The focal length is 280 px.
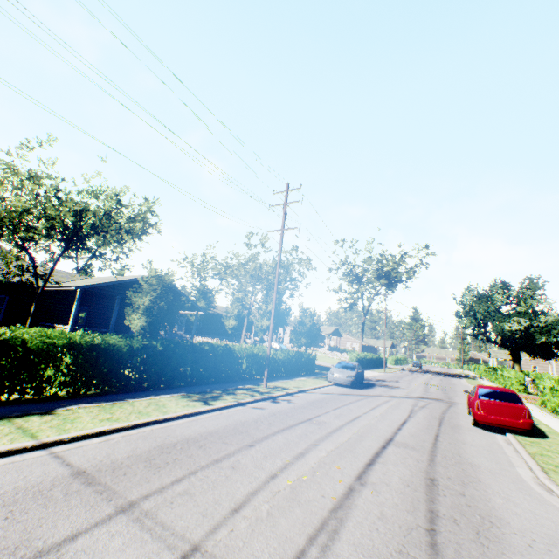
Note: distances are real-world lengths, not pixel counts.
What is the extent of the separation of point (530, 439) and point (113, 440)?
43.9 ft

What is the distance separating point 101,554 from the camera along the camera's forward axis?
10.3 ft

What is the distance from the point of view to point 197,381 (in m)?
13.5

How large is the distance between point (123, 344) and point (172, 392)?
271 centimetres

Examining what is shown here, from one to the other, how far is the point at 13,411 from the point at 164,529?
6.28 m

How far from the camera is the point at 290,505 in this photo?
4.48 metres

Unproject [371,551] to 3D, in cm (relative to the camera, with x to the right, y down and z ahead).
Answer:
(120, 354, 363)

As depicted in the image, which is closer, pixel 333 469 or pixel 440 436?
pixel 333 469

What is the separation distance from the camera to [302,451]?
6820 mm

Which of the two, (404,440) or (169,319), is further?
(169,319)

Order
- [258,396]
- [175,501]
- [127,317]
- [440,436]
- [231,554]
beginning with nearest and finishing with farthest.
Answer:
1. [231,554]
2. [175,501]
3. [440,436]
4. [258,396]
5. [127,317]

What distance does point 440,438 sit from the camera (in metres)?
9.23

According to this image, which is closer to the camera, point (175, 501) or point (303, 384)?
point (175, 501)

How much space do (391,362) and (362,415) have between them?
58528 mm

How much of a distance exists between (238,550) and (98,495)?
7.74 ft

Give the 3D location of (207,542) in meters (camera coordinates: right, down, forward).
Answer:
(-0.90, 3.29, 3.49)

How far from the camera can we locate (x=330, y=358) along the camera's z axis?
5134cm

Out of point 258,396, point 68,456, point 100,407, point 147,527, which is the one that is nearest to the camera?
point 147,527

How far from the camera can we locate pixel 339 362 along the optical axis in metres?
21.0

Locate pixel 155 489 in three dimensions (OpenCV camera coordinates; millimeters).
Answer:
(-2014, 3400, 4523)

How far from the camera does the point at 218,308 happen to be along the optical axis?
4938 centimetres

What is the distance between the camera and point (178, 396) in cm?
1073

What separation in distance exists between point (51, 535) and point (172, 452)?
8.99 ft
